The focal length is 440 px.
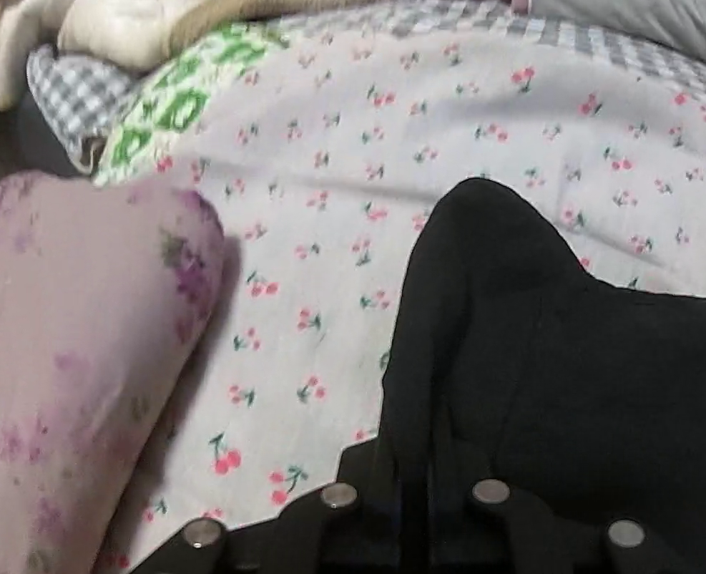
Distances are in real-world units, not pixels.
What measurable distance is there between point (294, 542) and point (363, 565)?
1.2 cm

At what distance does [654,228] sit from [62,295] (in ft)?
0.971

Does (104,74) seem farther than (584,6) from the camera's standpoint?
Yes

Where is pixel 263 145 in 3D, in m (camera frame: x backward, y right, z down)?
(-0.288, -0.062, -0.095)

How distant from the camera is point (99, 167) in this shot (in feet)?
1.219

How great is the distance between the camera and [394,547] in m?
0.069

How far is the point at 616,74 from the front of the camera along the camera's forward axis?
9.31 inches

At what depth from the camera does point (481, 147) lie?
0.243m

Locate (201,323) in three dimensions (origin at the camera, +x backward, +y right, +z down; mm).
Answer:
(-204, -73, 17)

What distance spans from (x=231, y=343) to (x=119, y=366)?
6.1 cm

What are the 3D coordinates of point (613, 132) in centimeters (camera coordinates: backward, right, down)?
(-22.5, 15.5, -9.7)

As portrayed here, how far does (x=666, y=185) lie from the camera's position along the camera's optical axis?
0.206m

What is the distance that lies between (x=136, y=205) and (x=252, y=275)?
73 mm

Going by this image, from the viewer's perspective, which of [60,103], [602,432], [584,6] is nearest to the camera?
[602,432]

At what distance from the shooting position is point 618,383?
5.40 inches

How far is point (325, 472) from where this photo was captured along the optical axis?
0.548 ft

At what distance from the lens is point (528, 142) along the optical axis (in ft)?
0.775

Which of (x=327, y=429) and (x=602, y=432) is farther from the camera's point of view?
(x=327, y=429)

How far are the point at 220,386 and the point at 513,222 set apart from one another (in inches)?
5.86

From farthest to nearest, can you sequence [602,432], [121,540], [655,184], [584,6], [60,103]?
[60,103] → [584,6] → [655,184] → [121,540] → [602,432]

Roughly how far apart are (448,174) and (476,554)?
0.211 metres

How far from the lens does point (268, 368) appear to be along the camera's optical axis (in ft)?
0.659
